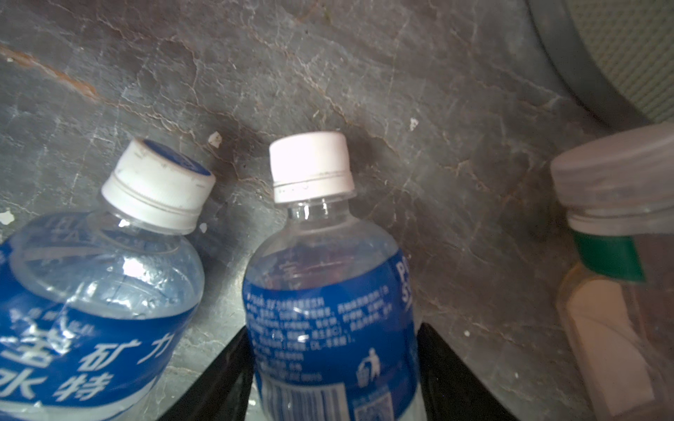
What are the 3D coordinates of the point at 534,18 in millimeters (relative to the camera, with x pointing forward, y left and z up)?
(120, -102, 88)

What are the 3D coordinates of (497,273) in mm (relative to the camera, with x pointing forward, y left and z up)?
(131, -91, -36)

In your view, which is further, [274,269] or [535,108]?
[535,108]

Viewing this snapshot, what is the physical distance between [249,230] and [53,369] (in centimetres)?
7.5

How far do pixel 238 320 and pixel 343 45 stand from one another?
0.483 feet

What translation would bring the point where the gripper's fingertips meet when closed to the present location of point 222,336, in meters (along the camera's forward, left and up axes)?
(0.035, 0.059, -0.017)

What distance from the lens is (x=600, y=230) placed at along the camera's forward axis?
0.320ft

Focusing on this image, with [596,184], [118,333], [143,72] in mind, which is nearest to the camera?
[118,333]

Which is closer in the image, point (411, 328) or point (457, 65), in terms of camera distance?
point (411, 328)

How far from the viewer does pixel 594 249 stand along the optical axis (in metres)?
0.10

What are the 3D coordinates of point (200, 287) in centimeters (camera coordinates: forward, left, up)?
(10.2, 5.7, -3.3)

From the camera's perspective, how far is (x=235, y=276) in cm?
12.8

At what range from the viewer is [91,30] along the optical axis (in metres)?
0.12

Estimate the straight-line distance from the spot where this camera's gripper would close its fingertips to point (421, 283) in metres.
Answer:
0.06

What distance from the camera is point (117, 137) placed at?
0.12 metres

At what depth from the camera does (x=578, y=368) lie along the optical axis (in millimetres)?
135

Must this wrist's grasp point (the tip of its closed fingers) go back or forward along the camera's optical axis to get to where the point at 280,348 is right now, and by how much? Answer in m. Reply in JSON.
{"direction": "back", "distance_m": 0.027}

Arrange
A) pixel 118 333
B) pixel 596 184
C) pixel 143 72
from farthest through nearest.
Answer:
pixel 143 72 → pixel 596 184 → pixel 118 333

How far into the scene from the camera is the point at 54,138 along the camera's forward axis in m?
0.12

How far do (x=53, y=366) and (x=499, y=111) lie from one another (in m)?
0.20

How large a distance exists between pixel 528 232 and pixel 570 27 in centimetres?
9.3

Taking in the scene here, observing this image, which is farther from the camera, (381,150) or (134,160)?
(381,150)

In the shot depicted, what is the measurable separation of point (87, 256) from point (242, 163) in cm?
6.8

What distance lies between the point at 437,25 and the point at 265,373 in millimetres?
161

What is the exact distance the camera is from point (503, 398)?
136mm

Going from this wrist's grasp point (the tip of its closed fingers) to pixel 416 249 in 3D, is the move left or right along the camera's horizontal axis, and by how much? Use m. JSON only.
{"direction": "right", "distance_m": 0.047}

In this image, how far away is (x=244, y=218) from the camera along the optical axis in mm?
126
